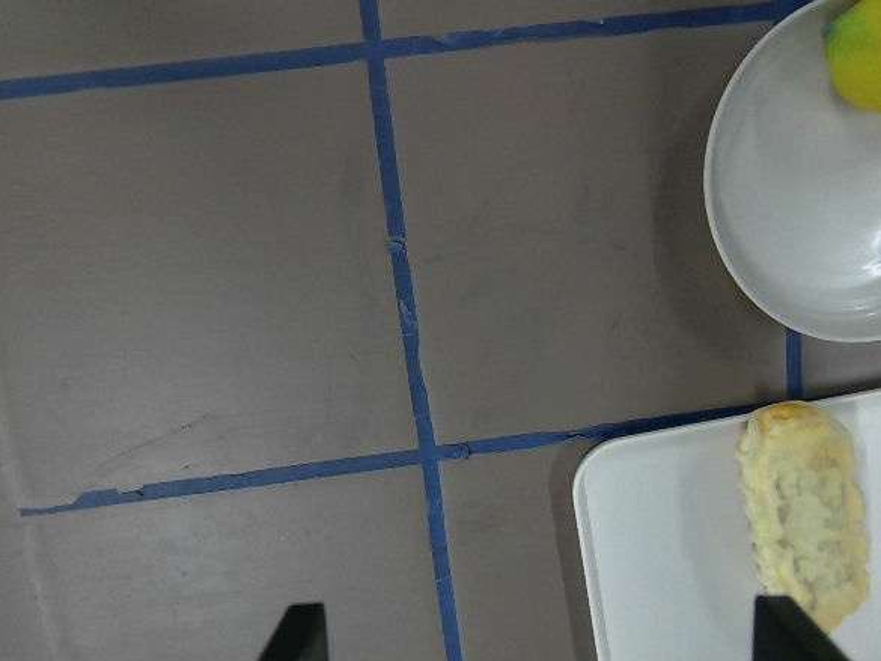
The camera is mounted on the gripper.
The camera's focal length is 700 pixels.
Does hugging the left side of the frame give more or less clearance from the bread at (803, 497) than hugging the right side?
Answer: more
Shifting the gripper to the camera's left: is that moving closer to the bread at (803, 497)?
Answer: no
If this image were split down the middle into two tiles, which tile would lack the part of the bowl at (833, 199), left or right?
Answer: left
